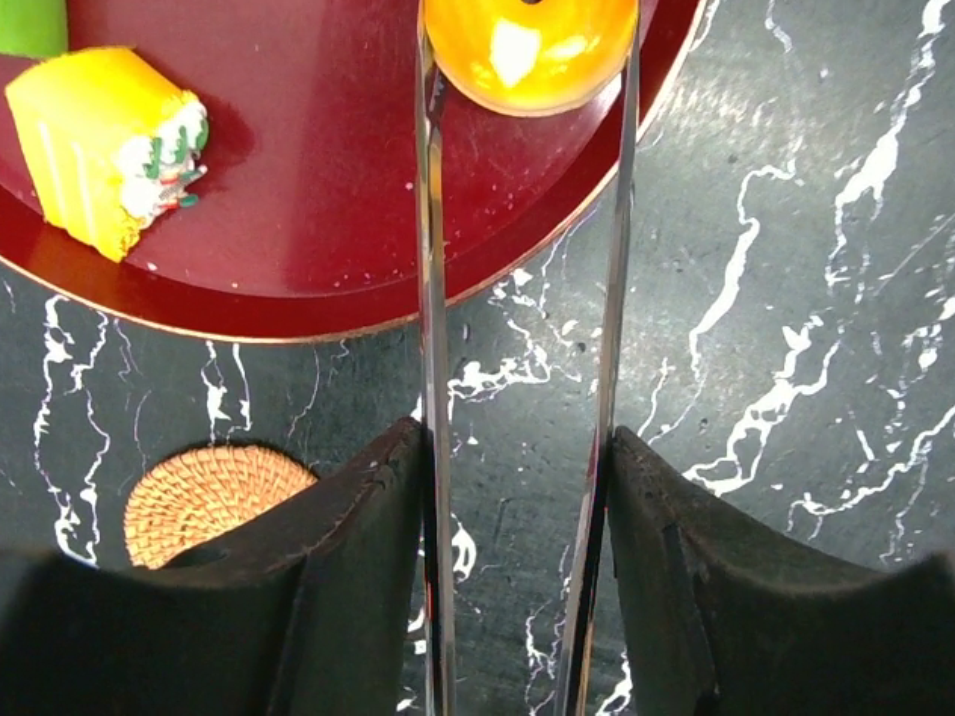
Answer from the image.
Looking at this photo, what's the depth of the yellow cake slice?
19.1 centimetres

is the yellow cake slice on the gripper's right side
Yes or no?
No

